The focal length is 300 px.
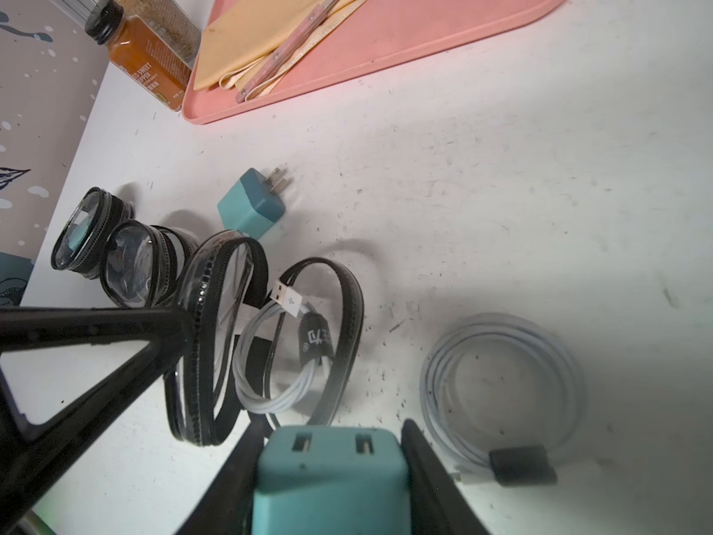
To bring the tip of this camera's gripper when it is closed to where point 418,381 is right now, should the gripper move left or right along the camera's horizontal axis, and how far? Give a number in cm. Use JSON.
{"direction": "right", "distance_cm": 4.2}

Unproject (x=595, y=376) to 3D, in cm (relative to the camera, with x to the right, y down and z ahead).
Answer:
(10.6, 4.5, 14.4)

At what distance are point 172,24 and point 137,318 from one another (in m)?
0.417

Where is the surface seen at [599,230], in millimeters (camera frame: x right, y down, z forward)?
(119, -17, 158)

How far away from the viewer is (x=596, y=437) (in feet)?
0.455

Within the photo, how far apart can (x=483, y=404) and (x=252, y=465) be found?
0.405ft

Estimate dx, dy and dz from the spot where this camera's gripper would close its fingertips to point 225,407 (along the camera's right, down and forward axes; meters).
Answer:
(-0.059, 0.016, 0.052)

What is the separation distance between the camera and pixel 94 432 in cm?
9.7

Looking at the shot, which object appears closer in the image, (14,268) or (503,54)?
(503,54)

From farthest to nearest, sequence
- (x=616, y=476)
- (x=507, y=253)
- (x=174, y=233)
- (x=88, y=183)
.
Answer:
(x=88, y=183) > (x=174, y=233) > (x=507, y=253) > (x=616, y=476)

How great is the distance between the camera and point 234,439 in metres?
0.209

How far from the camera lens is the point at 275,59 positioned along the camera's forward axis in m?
0.284

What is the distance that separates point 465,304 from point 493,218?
0.161ft

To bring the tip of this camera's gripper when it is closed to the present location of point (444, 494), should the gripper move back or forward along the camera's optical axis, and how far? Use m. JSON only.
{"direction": "back", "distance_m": 0.027}

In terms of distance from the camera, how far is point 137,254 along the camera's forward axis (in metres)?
0.256

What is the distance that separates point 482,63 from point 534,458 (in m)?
0.217

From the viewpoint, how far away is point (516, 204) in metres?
0.176

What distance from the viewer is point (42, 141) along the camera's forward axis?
19.28 inches

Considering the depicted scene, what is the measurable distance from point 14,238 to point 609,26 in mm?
777

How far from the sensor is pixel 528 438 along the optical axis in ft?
0.483

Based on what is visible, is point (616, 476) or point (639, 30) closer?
point (616, 476)

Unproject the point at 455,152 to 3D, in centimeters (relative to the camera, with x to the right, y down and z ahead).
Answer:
(6.3, -6.9, 19.9)

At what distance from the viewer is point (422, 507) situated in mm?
73

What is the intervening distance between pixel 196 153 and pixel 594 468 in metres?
0.394

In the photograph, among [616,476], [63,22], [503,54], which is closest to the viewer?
[616,476]

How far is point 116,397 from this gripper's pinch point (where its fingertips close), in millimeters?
82

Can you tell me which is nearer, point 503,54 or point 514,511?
point 514,511
